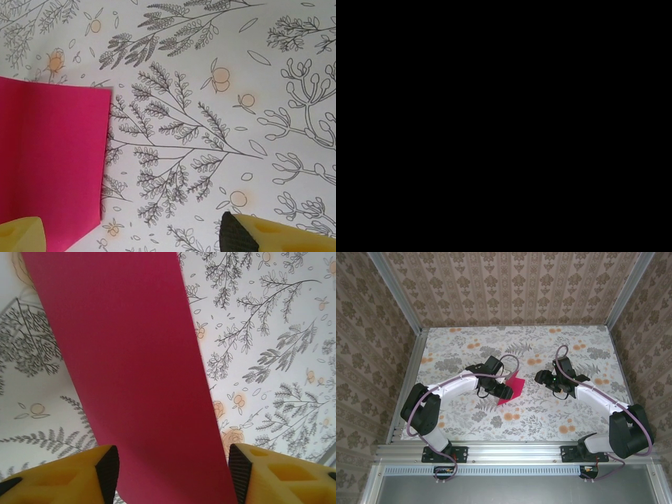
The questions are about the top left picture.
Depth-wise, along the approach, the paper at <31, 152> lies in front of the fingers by 14.0 cm.
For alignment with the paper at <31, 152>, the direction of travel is left.
